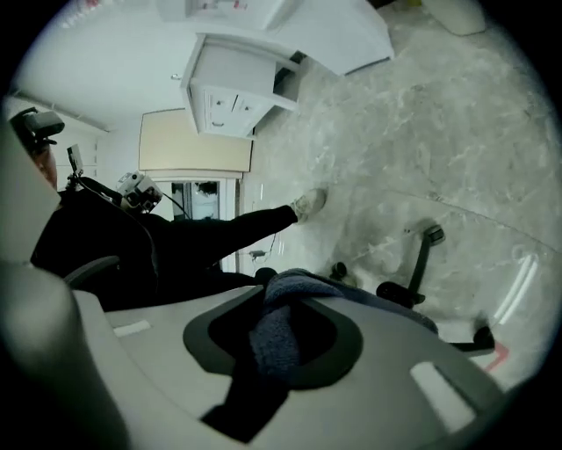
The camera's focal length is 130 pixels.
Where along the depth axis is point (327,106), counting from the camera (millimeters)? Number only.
592
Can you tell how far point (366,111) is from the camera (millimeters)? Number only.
408
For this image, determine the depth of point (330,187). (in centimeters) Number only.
65.0
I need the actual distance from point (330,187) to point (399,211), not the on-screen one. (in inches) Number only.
13.7
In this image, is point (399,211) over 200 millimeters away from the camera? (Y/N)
Y.
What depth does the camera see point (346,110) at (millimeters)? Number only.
495
